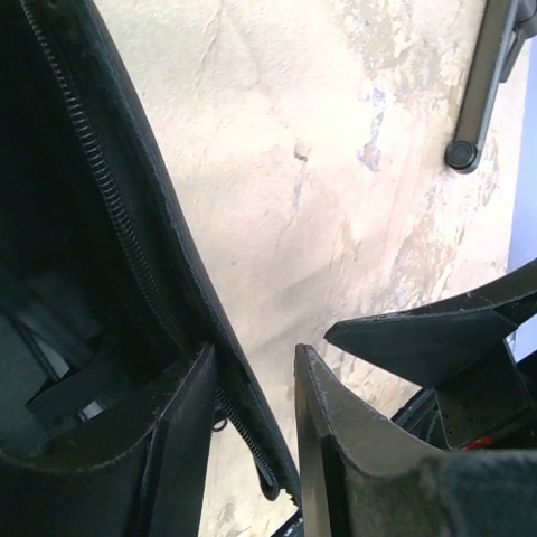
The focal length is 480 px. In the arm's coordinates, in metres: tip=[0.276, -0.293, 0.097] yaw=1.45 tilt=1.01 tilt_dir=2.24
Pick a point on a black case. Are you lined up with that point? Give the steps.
Black case: at (1, 265)
Where the gripper would land if lowered vertically: (111, 303)
Gap right in the image ≈ -0.041 m
Gap up in the image ≈ 0.022 m
Image right, in the arm's axes = (cos(yaw), sin(yaw)) = (cos(1.45), sin(1.45)) = (0.121, 0.993)
Image up, in the arm's axes = (-sin(yaw), cos(yaw)) = (-0.993, 0.121)
Move = gap right × image right + gap up × image up = -0.041 × (0.121, 0.993) + 0.022 × (-0.993, 0.121) = (-0.027, -0.038) m
Goal = tip + move = (0.276, -0.293) + (-0.027, -0.038) = (0.249, -0.331) m
Distance to move = √((-0.027)² + (-0.038)²) = 0.047 m
Lined up (within 0.02 m)? 0.047 ≥ 0.02, so no
